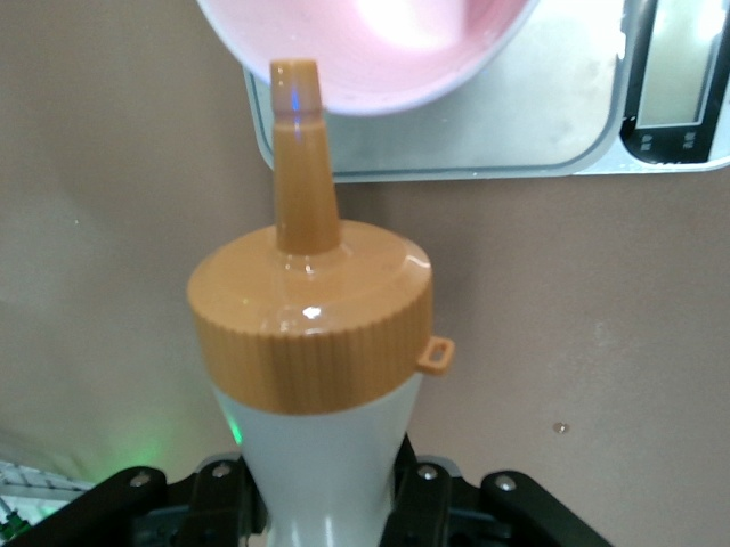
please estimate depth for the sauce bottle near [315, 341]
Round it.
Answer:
7 centimetres, roughly.
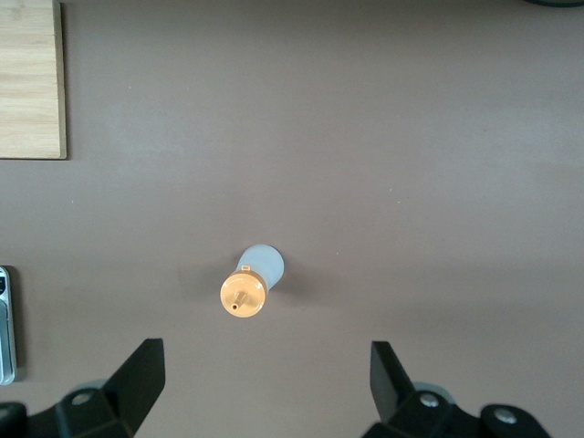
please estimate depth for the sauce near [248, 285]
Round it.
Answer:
41 centimetres, roughly.
